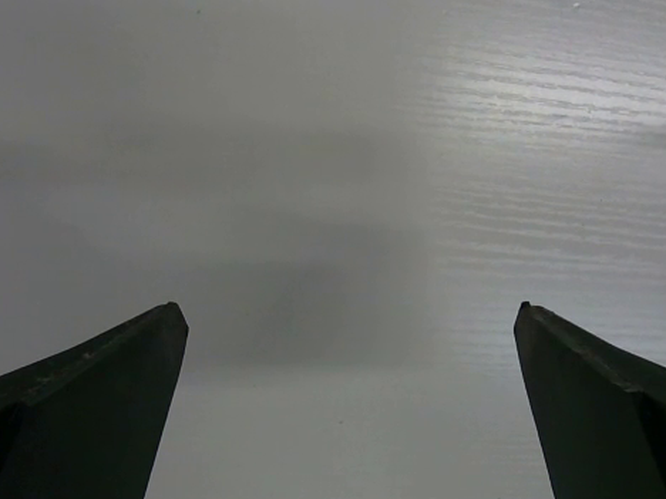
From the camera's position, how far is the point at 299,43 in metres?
0.20

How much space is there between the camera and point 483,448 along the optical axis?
0.796 feet

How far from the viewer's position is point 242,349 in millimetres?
230

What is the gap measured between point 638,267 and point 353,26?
0.482 ft

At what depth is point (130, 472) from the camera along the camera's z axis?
11.9 centimetres

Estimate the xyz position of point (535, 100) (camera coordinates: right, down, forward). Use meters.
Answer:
(0.075, -0.055, 0.200)

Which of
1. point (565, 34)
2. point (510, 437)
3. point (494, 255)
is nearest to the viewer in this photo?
point (565, 34)

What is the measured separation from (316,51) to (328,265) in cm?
7.9

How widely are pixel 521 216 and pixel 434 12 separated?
0.08 meters

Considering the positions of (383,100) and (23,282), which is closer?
(383,100)

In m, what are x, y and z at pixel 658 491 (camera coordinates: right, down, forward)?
(0.044, 0.033, 0.072)

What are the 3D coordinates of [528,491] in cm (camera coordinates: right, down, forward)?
(9.0, 11.1, 24.9)

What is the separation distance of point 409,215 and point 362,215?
18mm

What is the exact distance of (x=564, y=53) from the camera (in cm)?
19.5

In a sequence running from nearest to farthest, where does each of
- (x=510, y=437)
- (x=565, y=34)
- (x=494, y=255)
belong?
1. (x=565, y=34)
2. (x=494, y=255)
3. (x=510, y=437)

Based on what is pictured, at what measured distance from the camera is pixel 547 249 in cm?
21.6

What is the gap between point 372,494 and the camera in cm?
25.0

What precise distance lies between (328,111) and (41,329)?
0.14 metres

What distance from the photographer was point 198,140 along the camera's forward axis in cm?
20.7

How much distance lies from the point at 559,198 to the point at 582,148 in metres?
0.02

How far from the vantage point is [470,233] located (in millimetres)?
215

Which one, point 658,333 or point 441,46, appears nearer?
point 441,46
